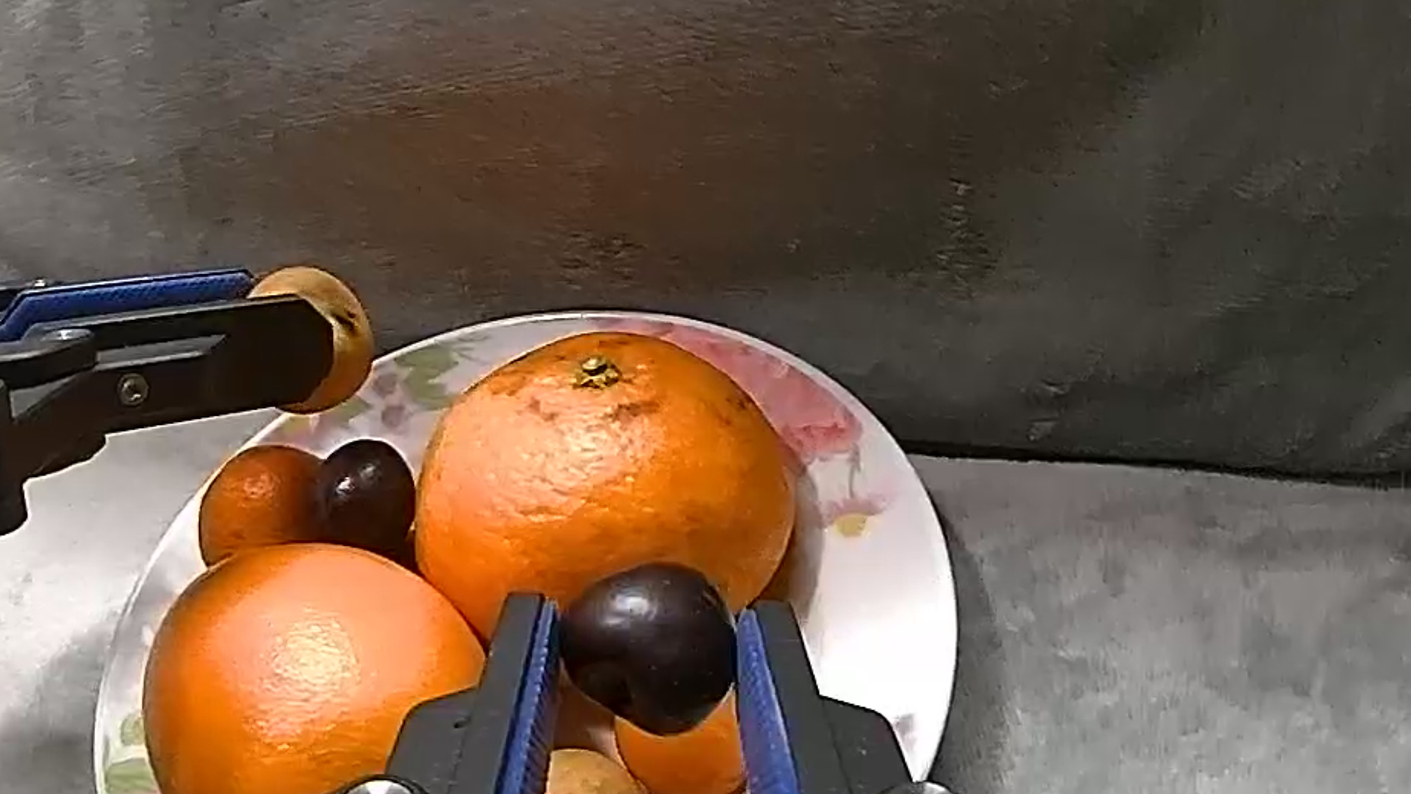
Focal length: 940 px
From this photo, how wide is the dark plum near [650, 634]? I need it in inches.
0.9in
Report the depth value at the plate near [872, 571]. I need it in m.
0.171m
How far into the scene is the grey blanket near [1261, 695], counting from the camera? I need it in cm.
15.1cm
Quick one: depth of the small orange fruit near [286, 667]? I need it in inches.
5.1in
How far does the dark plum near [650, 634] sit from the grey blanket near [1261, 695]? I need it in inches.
5.2in
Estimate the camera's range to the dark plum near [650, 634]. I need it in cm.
11.7cm
